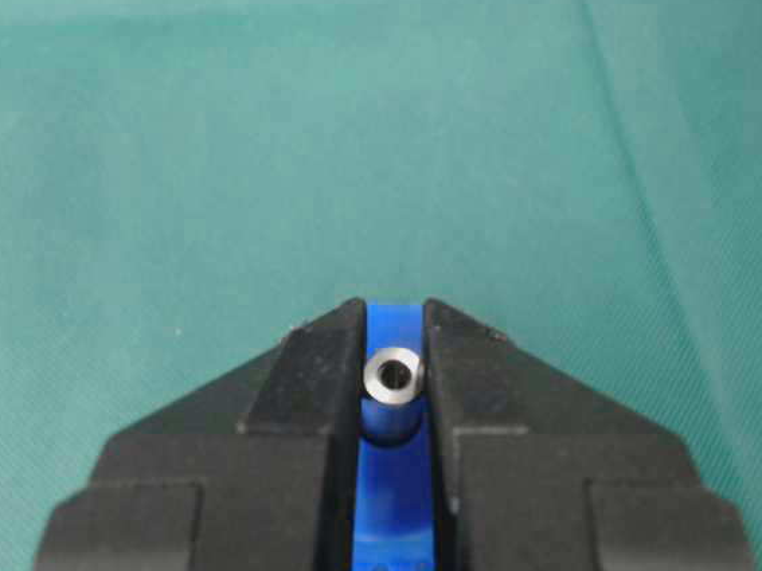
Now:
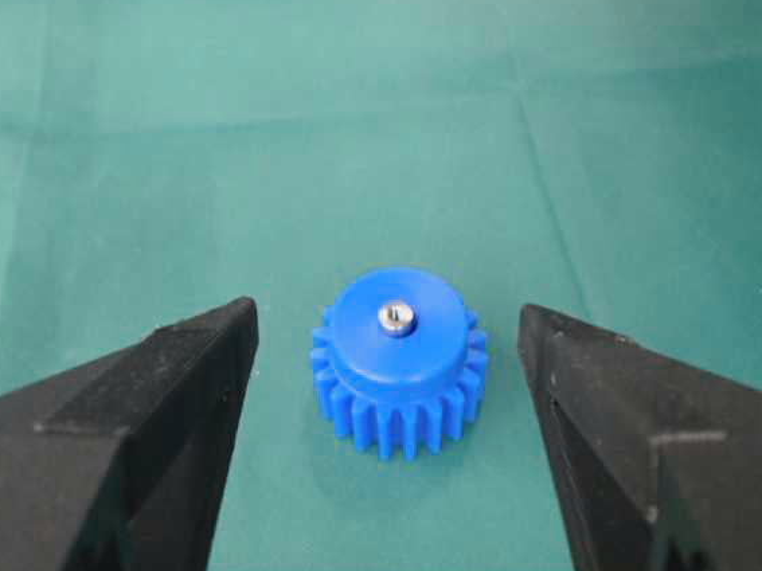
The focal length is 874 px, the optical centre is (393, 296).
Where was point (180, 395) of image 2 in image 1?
on the gripper
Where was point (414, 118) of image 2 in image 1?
[419, 16]
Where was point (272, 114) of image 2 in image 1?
[202, 7]
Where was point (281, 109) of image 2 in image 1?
out of view
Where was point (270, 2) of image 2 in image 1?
out of view
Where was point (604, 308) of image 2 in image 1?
[716, 343]
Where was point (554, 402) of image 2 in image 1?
on the gripper
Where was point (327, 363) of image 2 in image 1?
hidden
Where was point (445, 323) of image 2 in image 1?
hidden
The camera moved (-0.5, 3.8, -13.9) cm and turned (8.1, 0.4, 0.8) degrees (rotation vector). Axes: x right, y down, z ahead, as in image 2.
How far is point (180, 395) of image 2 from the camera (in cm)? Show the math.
Same point in image 1: it moves with the camera, so can't triangulate
Depth by eye ≈ 11.4 cm
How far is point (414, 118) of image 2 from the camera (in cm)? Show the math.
Same point in image 1: (419, 16)
Lens distortion: small
Corrected for the turn = (419, 16) rotated by (-8.1, -0.4, -0.8) degrees = (409, 147)
Parallax in y = 147 − 118 = 29 px
Pixels from centre = 147 − 296 = -149 px
Depth = (focal length × move down − pixels from centre × move ahead) ÷ parallax = (874 × 3.8 − (-149) × (-13.9)) ÷ 29 = (3321.2 − 2071.1) ÷ 29 = 1250.1 ÷ 29 = 43.1 cm
